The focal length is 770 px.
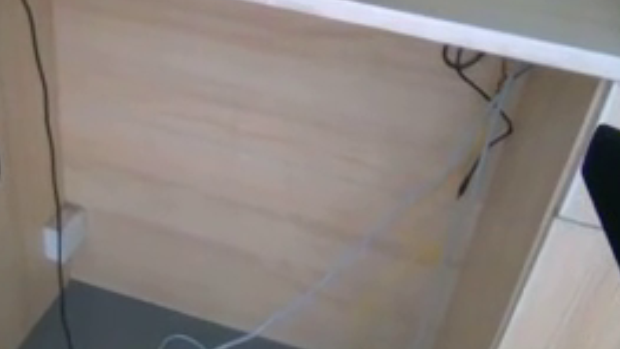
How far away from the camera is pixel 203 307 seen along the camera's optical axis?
147.6 cm

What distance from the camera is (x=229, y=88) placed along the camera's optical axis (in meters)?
1.179

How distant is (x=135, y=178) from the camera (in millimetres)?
1327

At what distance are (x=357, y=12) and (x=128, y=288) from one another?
105.3cm

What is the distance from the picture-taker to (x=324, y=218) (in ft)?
4.217

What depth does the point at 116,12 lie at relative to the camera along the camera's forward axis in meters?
1.144

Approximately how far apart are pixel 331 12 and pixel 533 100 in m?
0.409

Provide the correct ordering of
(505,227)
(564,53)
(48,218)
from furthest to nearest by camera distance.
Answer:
1. (48,218)
2. (505,227)
3. (564,53)

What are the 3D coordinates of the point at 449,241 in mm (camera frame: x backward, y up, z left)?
(-1259, -109, -219)

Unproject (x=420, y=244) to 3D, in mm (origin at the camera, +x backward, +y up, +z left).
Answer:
(-1272, -114, -177)

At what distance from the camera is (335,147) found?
3.945 feet

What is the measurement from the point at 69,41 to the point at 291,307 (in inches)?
23.92

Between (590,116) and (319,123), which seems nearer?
(590,116)

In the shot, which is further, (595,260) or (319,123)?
(319,123)

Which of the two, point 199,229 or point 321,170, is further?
point 199,229

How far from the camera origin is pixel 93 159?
52.04 inches

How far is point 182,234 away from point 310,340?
312 mm

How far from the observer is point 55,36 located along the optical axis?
1.187m

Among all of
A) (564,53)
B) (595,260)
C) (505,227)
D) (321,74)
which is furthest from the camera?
(321,74)

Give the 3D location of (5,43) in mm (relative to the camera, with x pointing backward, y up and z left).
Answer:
(-1071, 182, 426)

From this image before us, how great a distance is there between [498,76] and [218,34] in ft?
1.295

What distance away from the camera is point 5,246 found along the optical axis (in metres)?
1.248

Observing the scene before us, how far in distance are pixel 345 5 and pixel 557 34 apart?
6.00 inches
